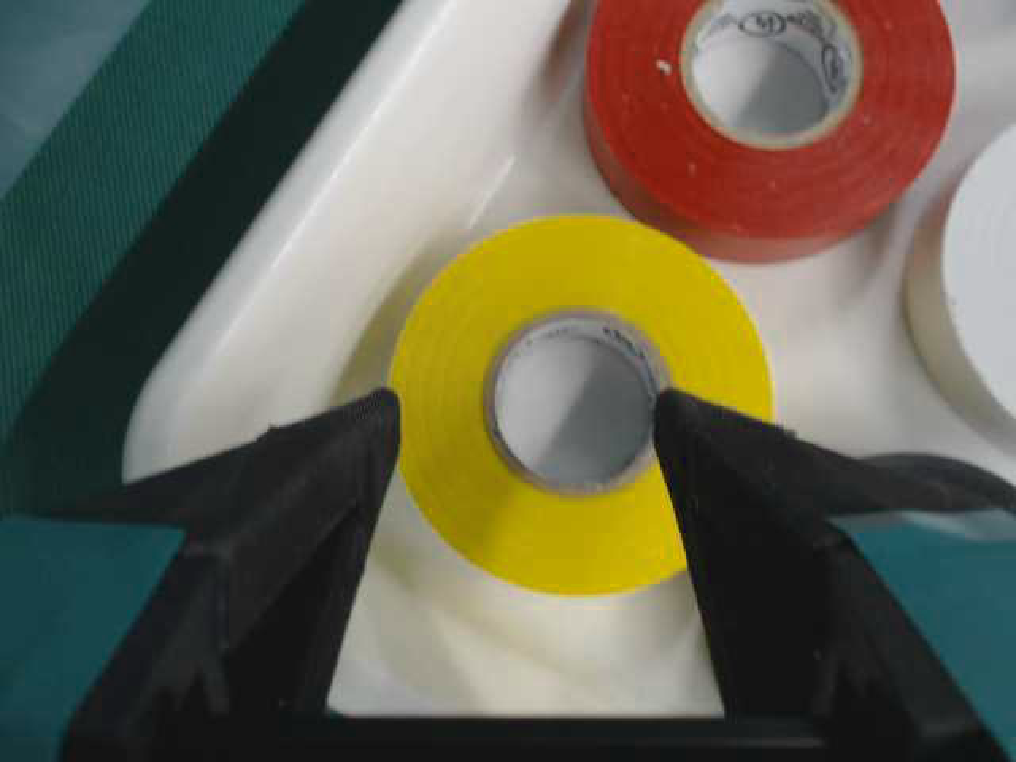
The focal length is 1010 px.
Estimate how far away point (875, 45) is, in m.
0.209
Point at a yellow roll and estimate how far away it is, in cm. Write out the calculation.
Location: (478, 462)
Opposite edges: (474, 566), (664, 236)
Span in pixels = sqrt((664 - 474)^2 + (566 - 236)^2) = 381 px
Actual span ≈ 7.4 cm
Distance from the camera = focal length * actual span / span in pixels = 1010 * 7.4 / 381 = 19.6 cm
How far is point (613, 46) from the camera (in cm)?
20.9
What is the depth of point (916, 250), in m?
0.213
